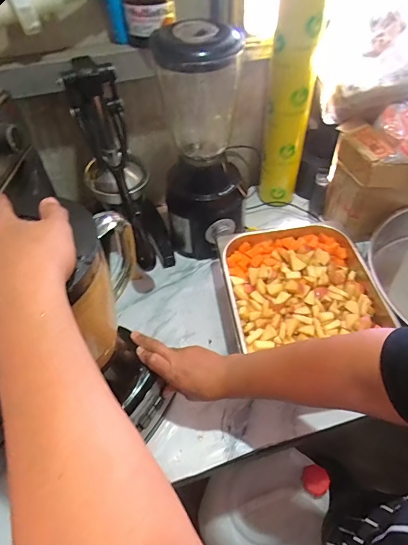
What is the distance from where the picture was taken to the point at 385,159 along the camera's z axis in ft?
2.043

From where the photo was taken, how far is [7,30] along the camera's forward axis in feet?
1.936

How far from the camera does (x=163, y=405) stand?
0.539 metres

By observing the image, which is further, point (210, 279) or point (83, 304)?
point (210, 279)

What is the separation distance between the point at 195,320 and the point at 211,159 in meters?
0.305

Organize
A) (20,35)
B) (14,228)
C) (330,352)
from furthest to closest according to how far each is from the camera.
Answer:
(20,35), (330,352), (14,228)

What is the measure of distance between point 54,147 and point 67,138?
32mm

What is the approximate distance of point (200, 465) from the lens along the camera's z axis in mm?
546

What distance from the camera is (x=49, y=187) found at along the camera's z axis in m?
0.592

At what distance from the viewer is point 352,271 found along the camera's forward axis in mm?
663

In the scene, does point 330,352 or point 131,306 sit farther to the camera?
point 131,306

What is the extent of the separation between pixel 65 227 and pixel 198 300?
46.1 cm

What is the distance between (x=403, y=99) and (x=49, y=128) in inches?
27.24

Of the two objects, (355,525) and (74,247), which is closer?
(74,247)

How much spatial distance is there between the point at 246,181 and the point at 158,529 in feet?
2.902

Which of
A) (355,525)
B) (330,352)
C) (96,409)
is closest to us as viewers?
(96,409)

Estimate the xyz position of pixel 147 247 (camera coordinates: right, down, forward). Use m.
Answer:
(-0.106, -0.046, 0.667)

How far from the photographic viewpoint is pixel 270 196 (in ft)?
2.824

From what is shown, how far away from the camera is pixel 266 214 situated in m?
0.863

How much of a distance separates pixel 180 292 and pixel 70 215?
44.7 centimetres

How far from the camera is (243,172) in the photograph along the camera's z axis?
934 millimetres

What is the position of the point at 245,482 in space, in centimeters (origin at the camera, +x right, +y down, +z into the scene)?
(9.9, 50.0, 85.6)

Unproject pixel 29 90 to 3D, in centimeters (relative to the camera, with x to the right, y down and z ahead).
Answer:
(-29.1, -30.3, 59.5)
